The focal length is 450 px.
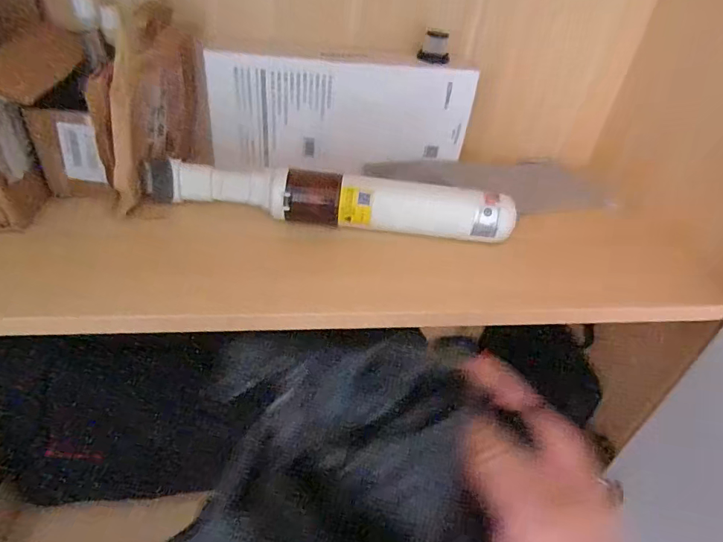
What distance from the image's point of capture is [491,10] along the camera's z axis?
52.4cm

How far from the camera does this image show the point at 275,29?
1.630 ft

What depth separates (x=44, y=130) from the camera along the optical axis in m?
0.408

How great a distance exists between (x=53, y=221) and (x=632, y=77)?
705mm

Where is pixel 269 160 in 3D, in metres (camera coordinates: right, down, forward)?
(-0.108, -0.130, 0.523)

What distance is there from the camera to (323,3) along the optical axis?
0.493 metres

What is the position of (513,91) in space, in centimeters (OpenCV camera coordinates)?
(19.9, -23.6, 58.5)

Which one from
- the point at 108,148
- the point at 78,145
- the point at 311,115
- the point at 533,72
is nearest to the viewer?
the point at 108,148

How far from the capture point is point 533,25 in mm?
546

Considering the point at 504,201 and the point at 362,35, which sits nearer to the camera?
the point at 504,201

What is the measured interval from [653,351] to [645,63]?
368mm

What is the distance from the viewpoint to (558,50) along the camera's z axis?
0.568 metres

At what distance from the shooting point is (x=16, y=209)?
1.324 feet

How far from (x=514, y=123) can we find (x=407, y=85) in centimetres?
19.0

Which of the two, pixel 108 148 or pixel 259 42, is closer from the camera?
pixel 108 148

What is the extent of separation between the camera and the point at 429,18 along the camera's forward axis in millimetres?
513

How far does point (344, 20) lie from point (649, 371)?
577 millimetres

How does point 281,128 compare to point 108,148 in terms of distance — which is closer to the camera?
point 108,148

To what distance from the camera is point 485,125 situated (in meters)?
0.599

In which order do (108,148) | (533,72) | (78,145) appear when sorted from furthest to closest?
1. (533,72)
2. (78,145)
3. (108,148)

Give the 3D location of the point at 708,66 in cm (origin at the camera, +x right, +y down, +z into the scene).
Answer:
(38.9, -23.0, 50.0)

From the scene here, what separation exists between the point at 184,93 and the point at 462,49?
0.329 metres

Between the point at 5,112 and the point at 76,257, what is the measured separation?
14.5cm
